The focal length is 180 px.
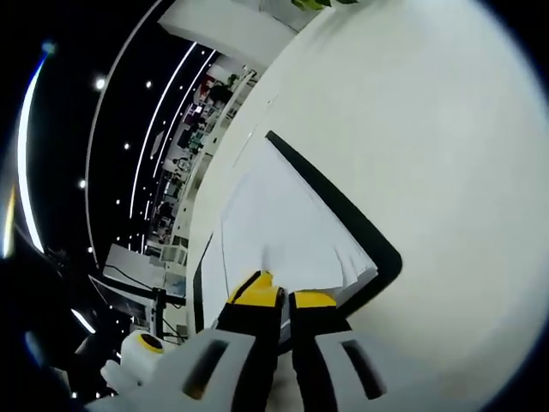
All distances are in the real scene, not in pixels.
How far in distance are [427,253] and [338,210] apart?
0.076 metres

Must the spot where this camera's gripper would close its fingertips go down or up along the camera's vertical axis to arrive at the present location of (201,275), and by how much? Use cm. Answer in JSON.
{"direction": "down", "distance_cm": 11.2}

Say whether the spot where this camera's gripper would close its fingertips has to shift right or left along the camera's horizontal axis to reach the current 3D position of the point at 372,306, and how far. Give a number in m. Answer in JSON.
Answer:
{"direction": "right", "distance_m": 0.052}

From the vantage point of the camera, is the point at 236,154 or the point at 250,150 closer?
the point at 250,150

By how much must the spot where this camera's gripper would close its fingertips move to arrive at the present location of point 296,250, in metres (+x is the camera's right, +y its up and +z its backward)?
(0.008, 0.030, -0.018)

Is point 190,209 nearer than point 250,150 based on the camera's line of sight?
No

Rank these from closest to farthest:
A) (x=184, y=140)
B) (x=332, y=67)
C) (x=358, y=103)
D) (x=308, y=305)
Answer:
(x=308, y=305) < (x=358, y=103) < (x=332, y=67) < (x=184, y=140)

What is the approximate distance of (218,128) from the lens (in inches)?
80.39

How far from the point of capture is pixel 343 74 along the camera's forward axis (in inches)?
7.42

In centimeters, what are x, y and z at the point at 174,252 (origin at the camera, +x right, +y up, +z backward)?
(-197.1, -77.9, -285.7)

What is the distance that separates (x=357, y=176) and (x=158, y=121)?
6.621 m

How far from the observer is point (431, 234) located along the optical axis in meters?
0.075

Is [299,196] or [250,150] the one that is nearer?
[299,196]

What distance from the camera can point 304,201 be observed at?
160mm

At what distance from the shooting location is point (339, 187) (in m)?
0.146

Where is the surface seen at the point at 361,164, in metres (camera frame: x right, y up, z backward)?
(0.064, 0.037, -0.133)

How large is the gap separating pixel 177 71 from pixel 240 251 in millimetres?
5454

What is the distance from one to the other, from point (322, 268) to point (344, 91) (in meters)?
0.201

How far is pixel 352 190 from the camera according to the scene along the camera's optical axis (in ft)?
0.436

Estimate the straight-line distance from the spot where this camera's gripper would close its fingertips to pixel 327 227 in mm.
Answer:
58

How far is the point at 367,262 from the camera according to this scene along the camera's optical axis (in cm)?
9.5

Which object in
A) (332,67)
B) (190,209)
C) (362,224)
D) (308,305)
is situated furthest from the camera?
(190,209)

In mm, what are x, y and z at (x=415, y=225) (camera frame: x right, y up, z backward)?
(79, -9, -85)

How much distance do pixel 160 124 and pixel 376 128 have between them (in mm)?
6718

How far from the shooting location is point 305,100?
251mm

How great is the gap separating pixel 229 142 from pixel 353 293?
2.409 feet

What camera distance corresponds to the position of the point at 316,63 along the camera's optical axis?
275mm
